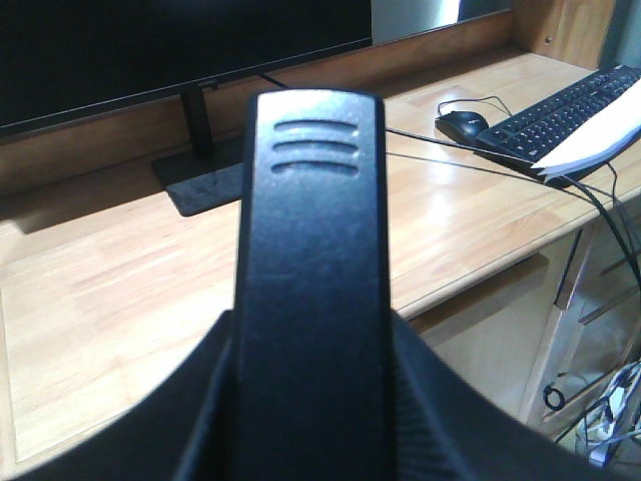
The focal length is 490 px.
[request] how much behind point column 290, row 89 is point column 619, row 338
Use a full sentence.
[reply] The depth offset of point column 619, row 338 relative to point column 290, row 89 is 91.6cm.
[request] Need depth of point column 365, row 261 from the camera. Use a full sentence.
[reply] The camera sees point column 365, row 261 at a depth of 10.3cm.
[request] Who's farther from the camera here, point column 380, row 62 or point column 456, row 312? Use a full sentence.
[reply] Of point column 380, row 62 and point column 456, row 312, the more remote from the camera is point column 380, row 62.
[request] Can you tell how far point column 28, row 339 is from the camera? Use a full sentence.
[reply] The camera sees point column 28, row 339 at a depth of 51.7cm.
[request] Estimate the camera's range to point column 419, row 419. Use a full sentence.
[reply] The depth of point column 419, row 419 is 8.5cm.
